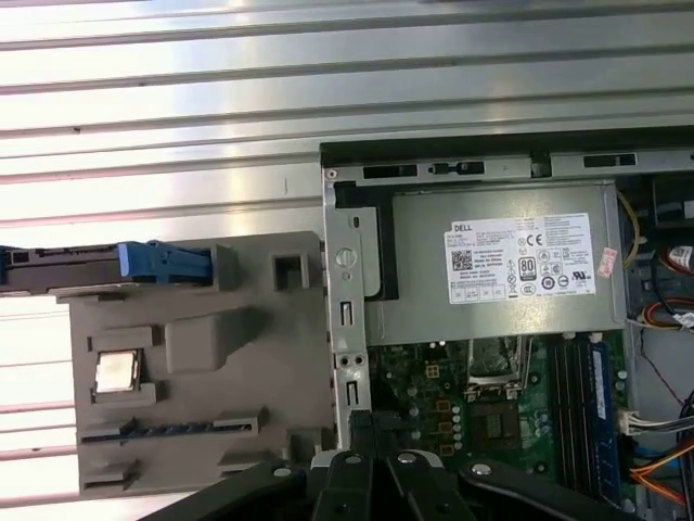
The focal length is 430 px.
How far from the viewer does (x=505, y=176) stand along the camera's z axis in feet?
0.704

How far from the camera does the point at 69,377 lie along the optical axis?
371 millimetres

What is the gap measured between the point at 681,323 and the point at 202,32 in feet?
1.507

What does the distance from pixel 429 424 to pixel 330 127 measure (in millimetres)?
271

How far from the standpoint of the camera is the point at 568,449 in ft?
1.162

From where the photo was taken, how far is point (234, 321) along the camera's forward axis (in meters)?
0.300

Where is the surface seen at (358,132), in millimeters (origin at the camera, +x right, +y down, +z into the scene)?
(12, -119, 387)

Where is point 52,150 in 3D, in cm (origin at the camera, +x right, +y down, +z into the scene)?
(-26.1, -10.3, 38.1)

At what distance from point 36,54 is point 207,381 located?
331mm

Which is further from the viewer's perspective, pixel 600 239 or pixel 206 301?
pixel 206 301

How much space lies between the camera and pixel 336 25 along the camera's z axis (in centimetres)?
39.1

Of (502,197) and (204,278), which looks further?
(204,278)

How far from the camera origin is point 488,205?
0.731 feet

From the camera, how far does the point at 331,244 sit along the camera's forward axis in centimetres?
20.8

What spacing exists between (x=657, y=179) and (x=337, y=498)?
0.235 meters

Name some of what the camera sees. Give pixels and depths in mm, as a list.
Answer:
- holder [218, 359]: 232 mm
- disk [164, 264]: 246 mm
- small chip [115, 372]: 355 mm

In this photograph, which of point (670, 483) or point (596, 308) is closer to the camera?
point (596, 308)

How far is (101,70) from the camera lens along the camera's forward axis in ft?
1.261
